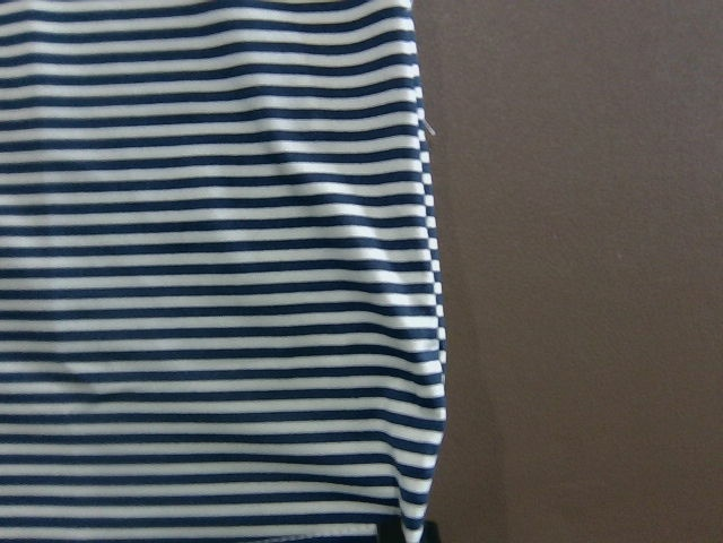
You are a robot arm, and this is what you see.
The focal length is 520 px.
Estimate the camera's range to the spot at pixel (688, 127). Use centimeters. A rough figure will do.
Maybe 16 cm.
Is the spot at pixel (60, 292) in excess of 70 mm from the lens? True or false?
true
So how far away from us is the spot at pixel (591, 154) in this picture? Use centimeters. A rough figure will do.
16 cm.
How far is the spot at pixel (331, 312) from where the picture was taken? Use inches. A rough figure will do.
The depth is 6 in.
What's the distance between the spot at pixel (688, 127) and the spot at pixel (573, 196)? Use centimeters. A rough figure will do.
Estimated: 4 cm.
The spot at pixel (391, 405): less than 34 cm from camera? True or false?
true
